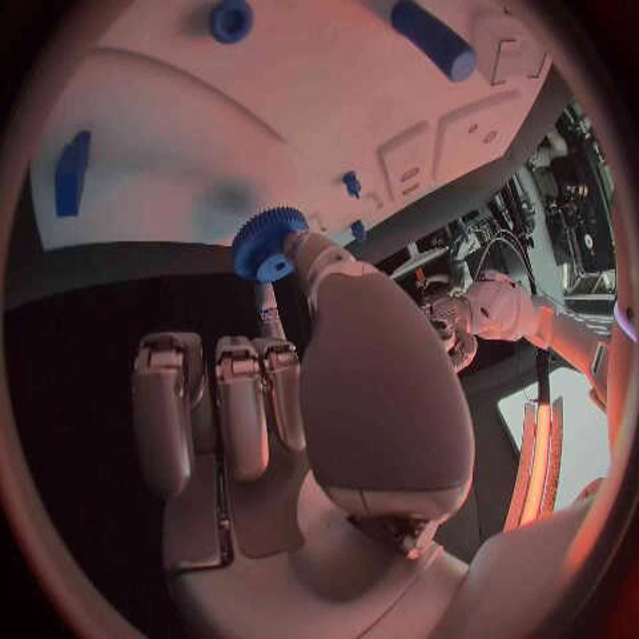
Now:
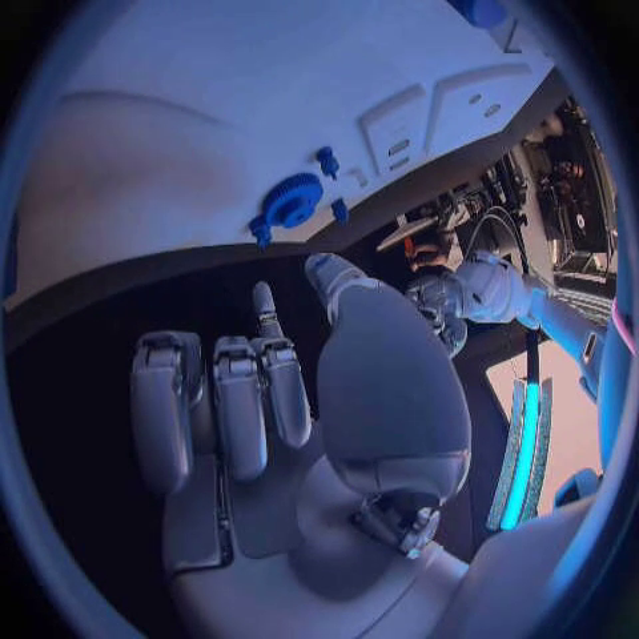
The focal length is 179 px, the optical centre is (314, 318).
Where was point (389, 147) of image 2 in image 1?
[402, 173]
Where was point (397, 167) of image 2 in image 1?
[409, 192]
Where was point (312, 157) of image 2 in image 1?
[339, 179]
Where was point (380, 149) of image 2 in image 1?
[394, 176]
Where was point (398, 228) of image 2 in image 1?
[410, 257]
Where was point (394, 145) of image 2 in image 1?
[406, 172]
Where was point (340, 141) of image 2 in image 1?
[361, 167]
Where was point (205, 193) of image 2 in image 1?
[252, 197]
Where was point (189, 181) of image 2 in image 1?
[242, 183]
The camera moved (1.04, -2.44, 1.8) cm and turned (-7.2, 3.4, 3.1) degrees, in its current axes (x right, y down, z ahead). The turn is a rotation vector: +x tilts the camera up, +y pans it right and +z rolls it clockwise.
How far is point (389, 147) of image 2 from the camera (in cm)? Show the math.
Match in image 1: (402, 173)
Lens distortion: too large to triangulate
Estimated depth ≈ 12.9 cm
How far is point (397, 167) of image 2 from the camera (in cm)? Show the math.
Match in image 1: (409, 192)
Lens distortion: too large to triangulate
Estimated depth ≈ 17.5 cm
